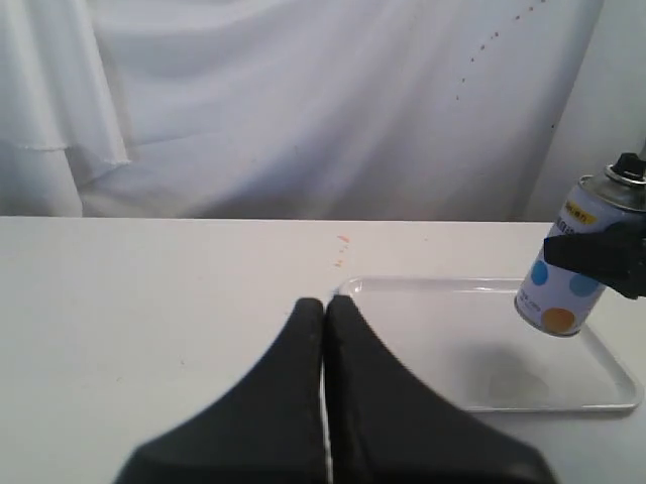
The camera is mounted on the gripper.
Prompt: Figure out whether the can at (555, 299) lies left or right of the hand.
A. left
B. right
Response: B. right

Prompt: Along the approach axis only, how far from the fingertips to the tray at (458, 333)?
A. 0.216 m
B. 0.358 m
C. 0.982 m
D. 0.593 m
Response: B. 0.358 m

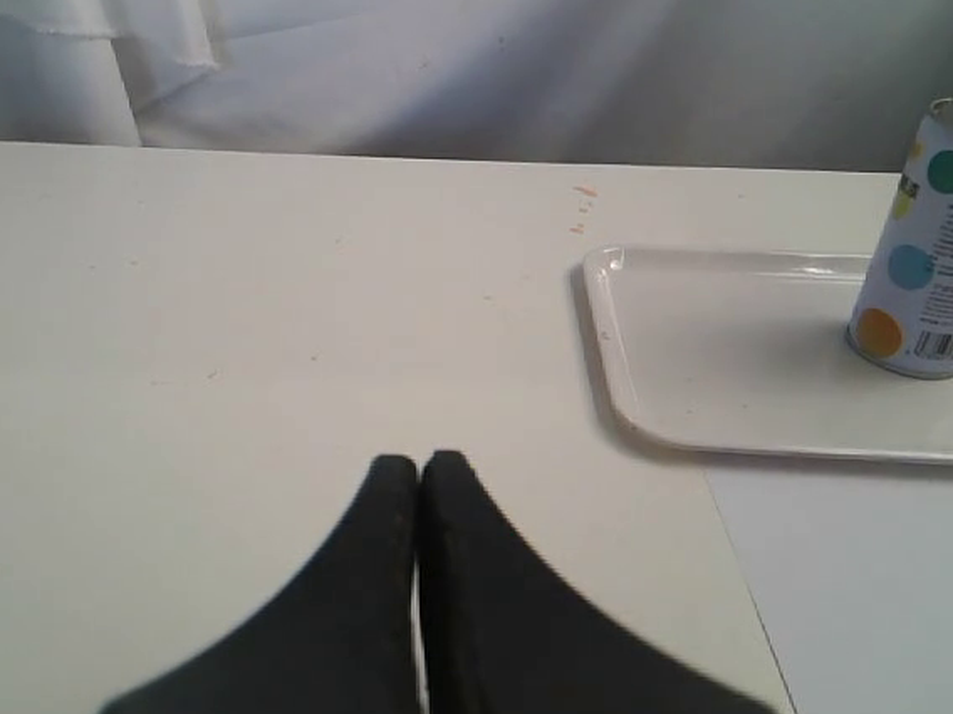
Prompt: Figure out whether the can at (903, 315) lies left or right of the hand.
A. left
B. right
Response: B. right

Prompt: Along the approach axis only, how far from the fingertips to the can at (903, 315)?
A. 0.188 m
B. 0.318 m
Response: B. 0.318 m

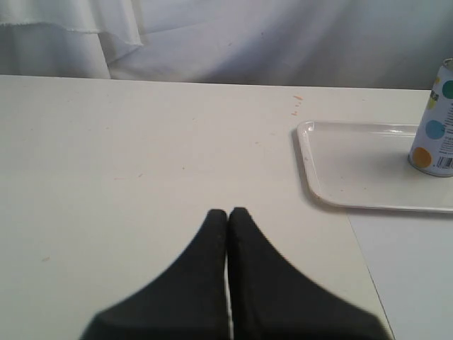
Prompt: Figure out whether the tray at (357, 166) lies left or right of the hand.
A. left
B. right
Response: B. right

Prompt: Along the approach axis only, how far from the fingertips to the tray at (357, 166)?
A. 0.334 m
B. 0.158 m
C. 0.704 m
D. 1.486 m
Response: A. 0.334 m

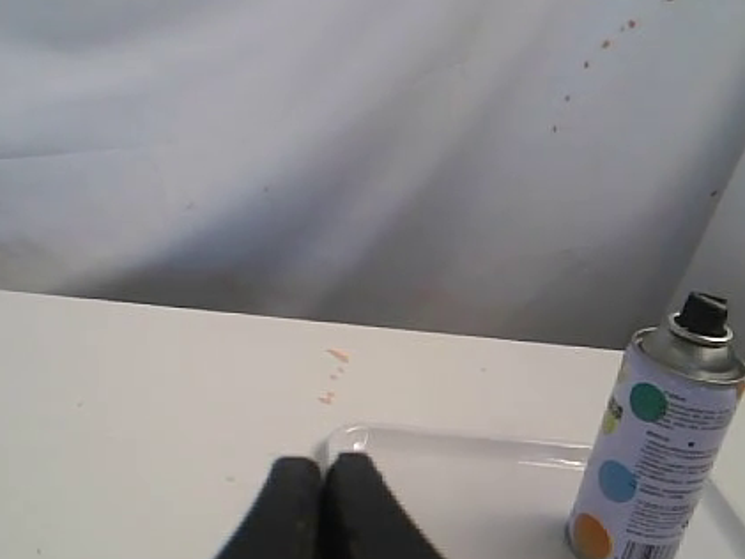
Prompt: Figure out whether the can at (680, 384) lies left or right of the hand.
A. right
B. left
Response: A. right

Prompt: Along the approach axis only, how far from the fingertips to the can at (680, 384)?
A. 0.474 m
B. 0.317 m
C. 0.211 m
D. 0.710 m
Response: B. 0.317 m

